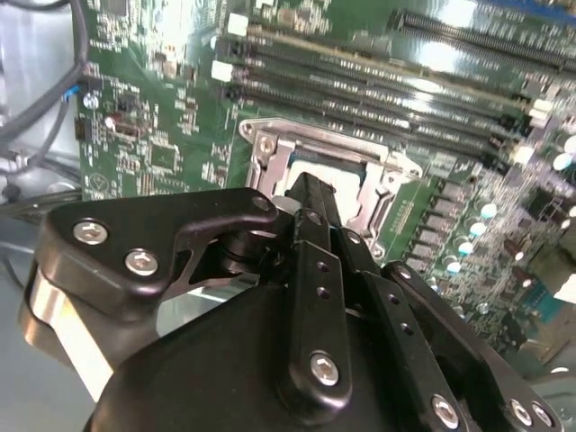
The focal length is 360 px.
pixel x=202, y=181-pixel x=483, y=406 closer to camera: pixel x=483, y=406
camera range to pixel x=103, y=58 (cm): 18.5
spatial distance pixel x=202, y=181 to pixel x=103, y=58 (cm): 8.2
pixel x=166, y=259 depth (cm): 7.3
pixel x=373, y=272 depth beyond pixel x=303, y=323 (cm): 4.0
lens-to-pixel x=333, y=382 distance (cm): 6.1
